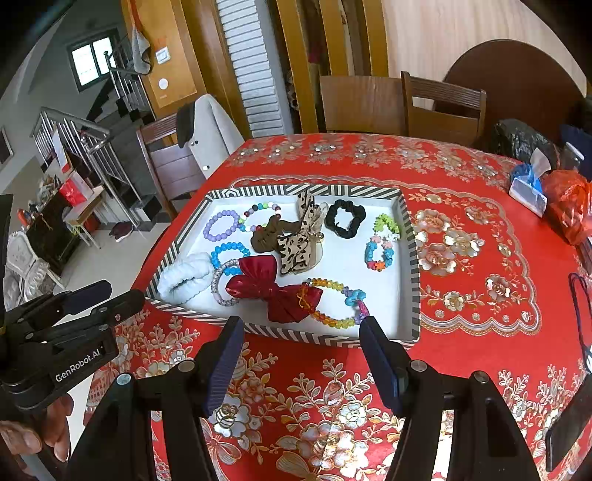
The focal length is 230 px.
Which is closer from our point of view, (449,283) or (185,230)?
(449,283)

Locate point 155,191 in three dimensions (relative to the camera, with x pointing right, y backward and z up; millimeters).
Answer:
(-1454, -1914, 727)

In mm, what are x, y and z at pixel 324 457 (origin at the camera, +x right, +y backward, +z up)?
(24, -152, -179)

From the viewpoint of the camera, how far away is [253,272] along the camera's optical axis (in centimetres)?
26.9

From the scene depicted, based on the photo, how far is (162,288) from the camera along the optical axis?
0.249m

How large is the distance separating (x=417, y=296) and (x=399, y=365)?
149 millimetres

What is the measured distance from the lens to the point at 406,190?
360 millimetres

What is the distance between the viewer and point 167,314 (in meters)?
0.276

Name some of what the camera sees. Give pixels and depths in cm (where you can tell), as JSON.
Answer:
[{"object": "red bow", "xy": [276, 291], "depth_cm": 24.9}, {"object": "white fluffy band", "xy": [183, 278]}, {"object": "dark phone", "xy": [570, 426]}, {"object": "striped-rim white tray", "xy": [413, 259], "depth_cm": 23.3}, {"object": "black scrunchie", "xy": [346, 218], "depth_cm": 32.9}, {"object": "purple bead bracelet", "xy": [222, 224]}]

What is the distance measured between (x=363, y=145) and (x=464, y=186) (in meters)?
0.256

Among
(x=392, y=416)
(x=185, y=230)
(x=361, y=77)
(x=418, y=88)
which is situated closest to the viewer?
(x=392, y=416)

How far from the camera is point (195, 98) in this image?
32.14 inches

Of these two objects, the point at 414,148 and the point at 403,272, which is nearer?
the point at 403,272

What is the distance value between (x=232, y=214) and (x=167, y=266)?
5.74 inches

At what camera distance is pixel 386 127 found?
2.642 feet

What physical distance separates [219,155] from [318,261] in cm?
76.0

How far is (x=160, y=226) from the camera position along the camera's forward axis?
69.43 inches

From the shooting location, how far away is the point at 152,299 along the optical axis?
0.251 m
